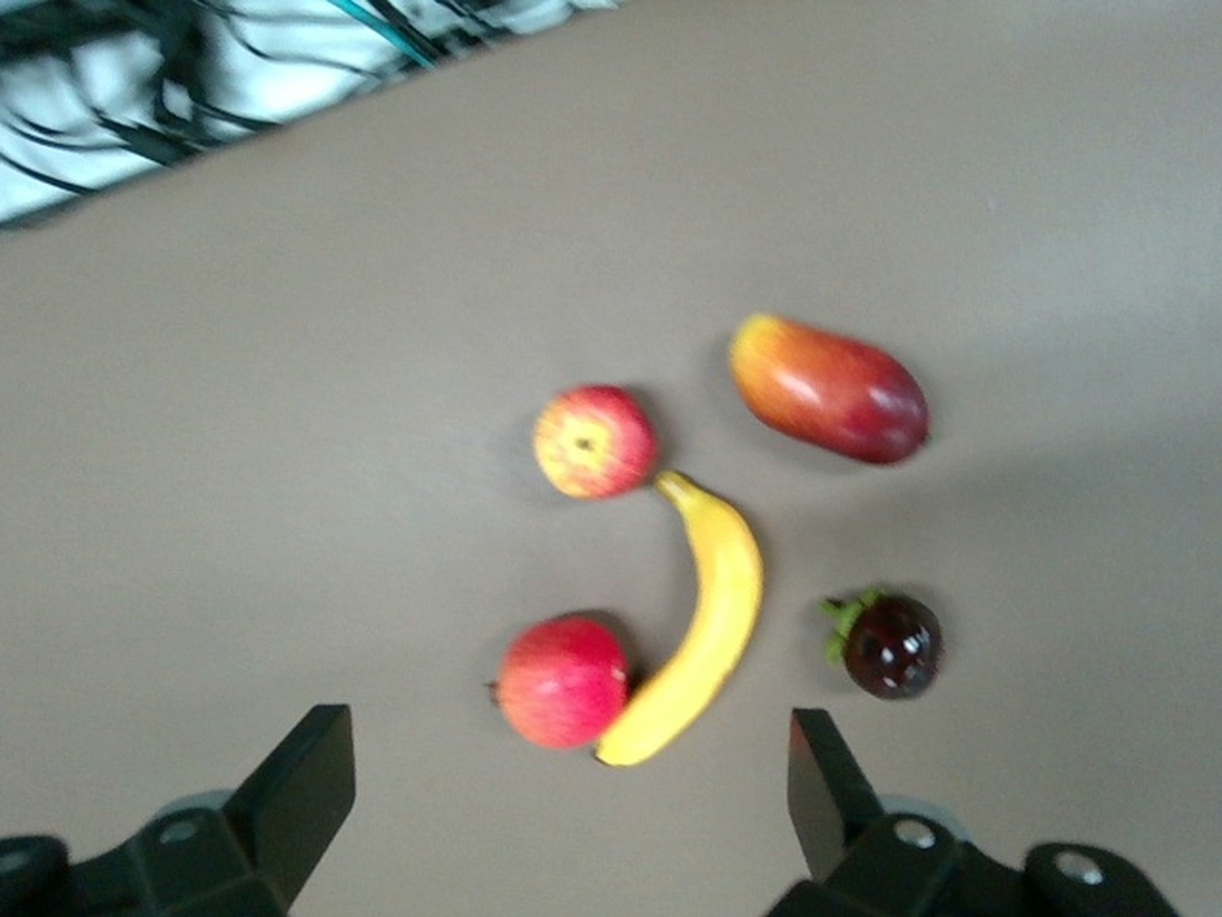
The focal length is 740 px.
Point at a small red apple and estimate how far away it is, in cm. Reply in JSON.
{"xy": [562, 682], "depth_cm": 42.9}
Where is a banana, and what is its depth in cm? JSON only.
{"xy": [684, 686], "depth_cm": 44.9}
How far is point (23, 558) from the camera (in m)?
0.563
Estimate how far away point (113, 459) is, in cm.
54.5
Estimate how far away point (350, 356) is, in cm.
50.9
